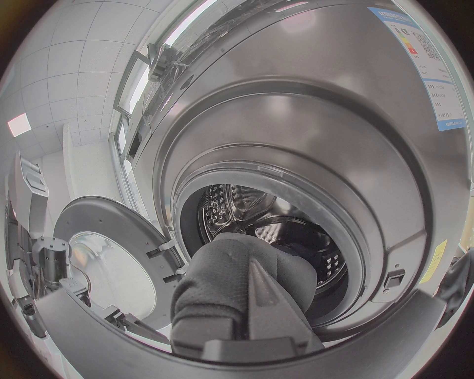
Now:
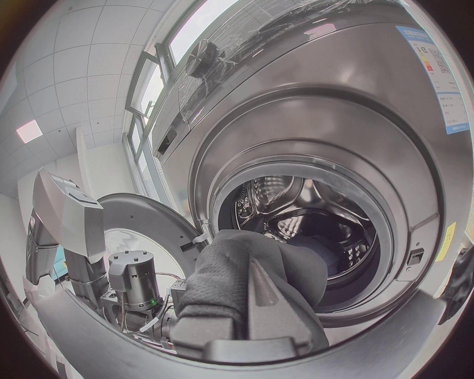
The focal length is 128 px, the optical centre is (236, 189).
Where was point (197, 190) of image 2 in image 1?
[161, 196]
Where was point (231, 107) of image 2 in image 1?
[181, 109]
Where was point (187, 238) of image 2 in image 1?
[152, 245]
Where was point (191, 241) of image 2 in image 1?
[157, 248]
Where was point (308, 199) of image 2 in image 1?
[285, 207]
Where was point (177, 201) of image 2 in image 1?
[146, 206]
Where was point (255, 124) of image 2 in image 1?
[204, 127]
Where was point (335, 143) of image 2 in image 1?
[287, 145]
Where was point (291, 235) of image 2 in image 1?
[269, 242]
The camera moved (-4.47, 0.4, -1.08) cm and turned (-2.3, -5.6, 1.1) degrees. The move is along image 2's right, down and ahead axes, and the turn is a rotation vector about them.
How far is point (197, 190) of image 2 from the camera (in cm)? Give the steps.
Same point in image 1: (161, 196)
Lens distortion: too large to triangulate
Estimated depth ≈ 25.5 cm
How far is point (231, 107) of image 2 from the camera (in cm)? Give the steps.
Same point in image 1: (181, 109)
Lens distortion: too large to triangulate
Estimated depth ≈ 13.3 cm
